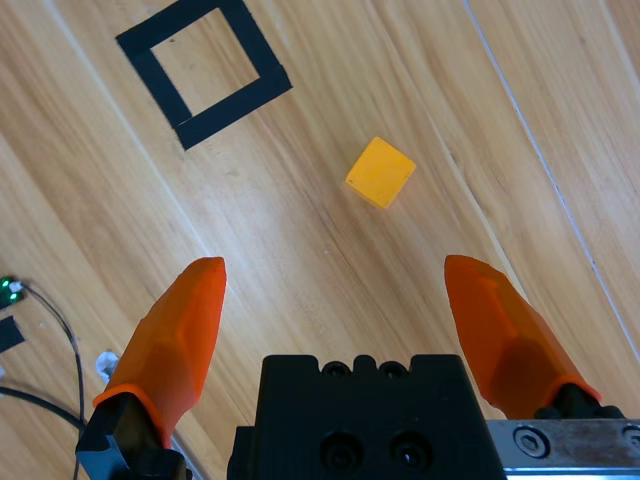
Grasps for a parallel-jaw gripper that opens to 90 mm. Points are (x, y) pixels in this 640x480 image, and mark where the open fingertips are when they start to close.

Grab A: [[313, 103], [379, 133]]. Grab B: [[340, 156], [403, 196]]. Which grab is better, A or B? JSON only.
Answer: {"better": "B", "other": "slips"}

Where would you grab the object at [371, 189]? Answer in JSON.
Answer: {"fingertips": [[343, 153], [402, 196]]}

